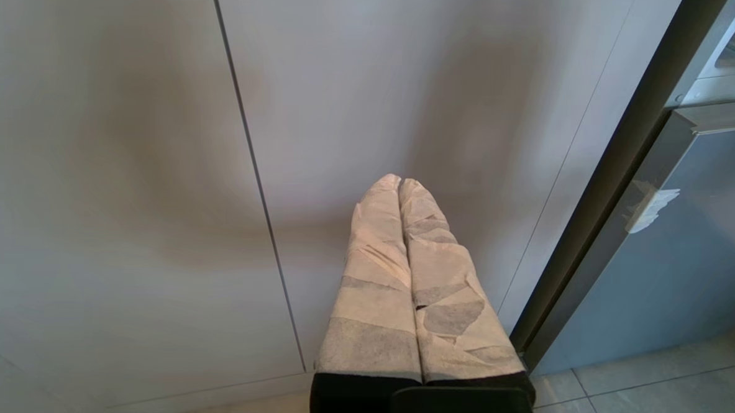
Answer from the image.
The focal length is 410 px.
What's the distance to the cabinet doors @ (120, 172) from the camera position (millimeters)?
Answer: 440 millimeters or so.
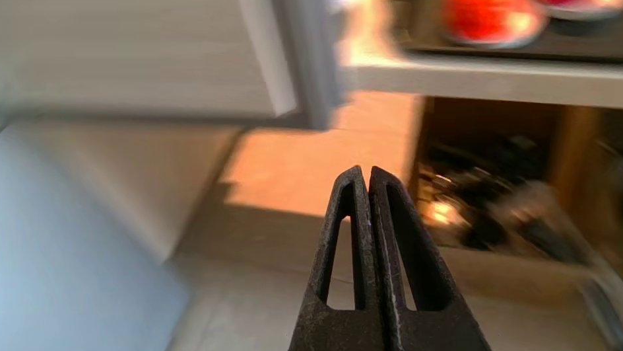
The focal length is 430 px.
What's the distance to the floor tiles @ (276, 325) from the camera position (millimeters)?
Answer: 1136 millimeters or so.
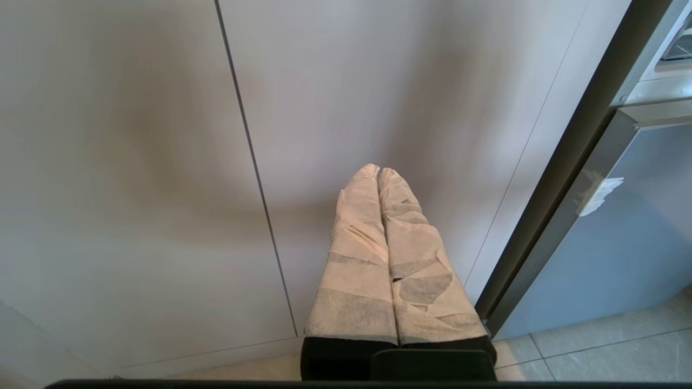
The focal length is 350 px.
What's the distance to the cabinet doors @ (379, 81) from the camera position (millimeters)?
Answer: 439 millimeters or so.
